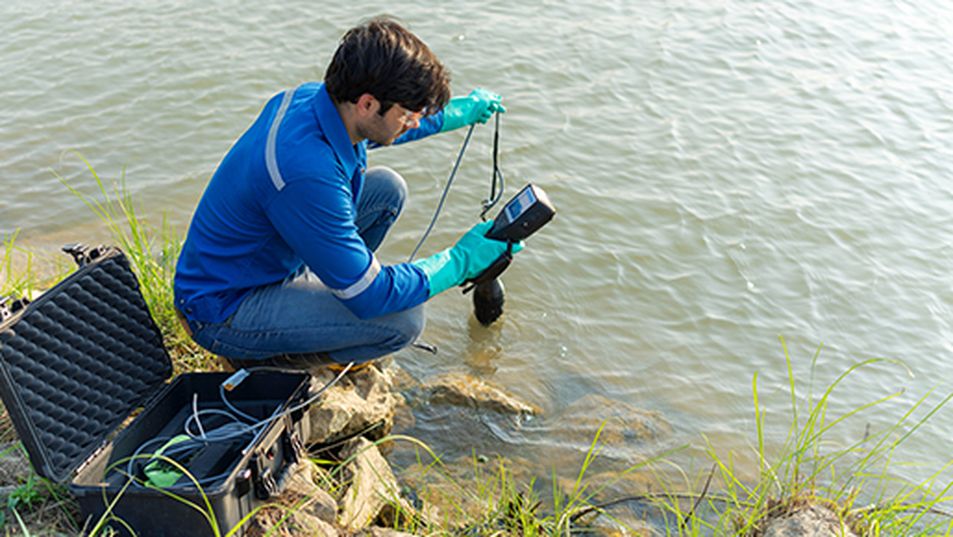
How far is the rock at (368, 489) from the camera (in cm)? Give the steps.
Edge pixels: (363, 436), (363, 528)
Physical size ≈ 34.1 cm
Size in the image = 528 - 436 = 92 px
Focal length ≈ 690 px
Depth = focal length × physical size / size in the image = 690 × 34.1 / 92 = 255.8 cm
